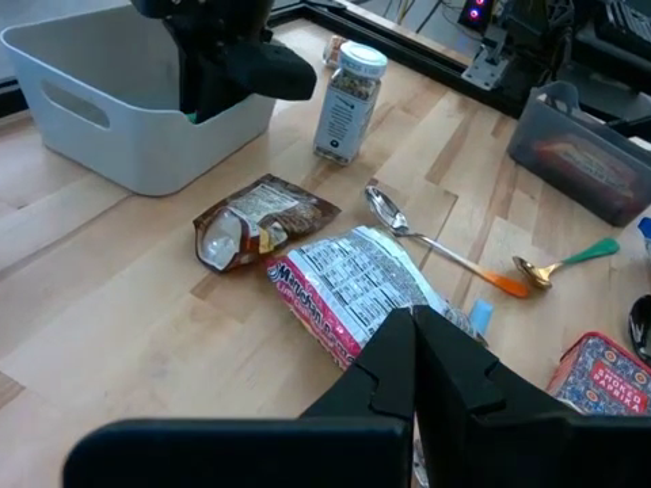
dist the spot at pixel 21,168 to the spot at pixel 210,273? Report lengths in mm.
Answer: about 168 millimetres
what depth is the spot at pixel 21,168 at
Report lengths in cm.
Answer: about 35.0 centimetres
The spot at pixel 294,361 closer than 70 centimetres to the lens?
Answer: yep
